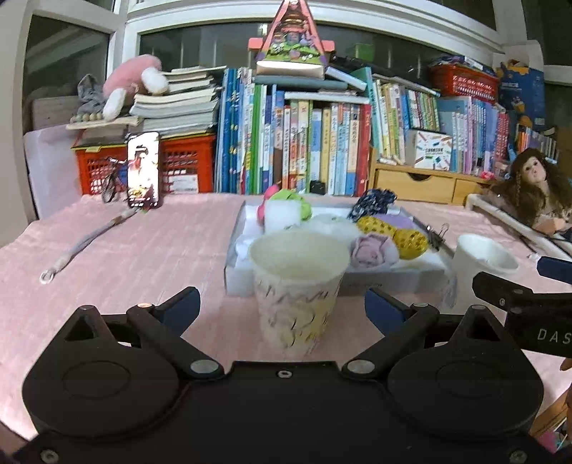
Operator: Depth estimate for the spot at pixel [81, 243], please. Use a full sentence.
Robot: The picture puts the spot at pixel [81, 243] at a depth of 32.8 cm.
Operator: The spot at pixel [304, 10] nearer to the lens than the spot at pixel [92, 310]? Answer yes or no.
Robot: no
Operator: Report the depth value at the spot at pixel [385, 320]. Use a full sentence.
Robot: The distance between the lens and the spot at pixel [385, 320] is 11.3 cm.
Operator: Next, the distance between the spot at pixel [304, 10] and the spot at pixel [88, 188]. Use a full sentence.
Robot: The distance from the spot at pixel [304, 10] to the spot at pixel [88, 188] is 72.2 cm.
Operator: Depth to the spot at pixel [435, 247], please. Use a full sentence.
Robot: The camera sees the spot at pixel [435, 247] at a depth of 35.3 cm.
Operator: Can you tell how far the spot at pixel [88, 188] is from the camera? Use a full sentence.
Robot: From the viewpoint of this photo, the spot at pixel [88, 188] is 55.3 cm away.
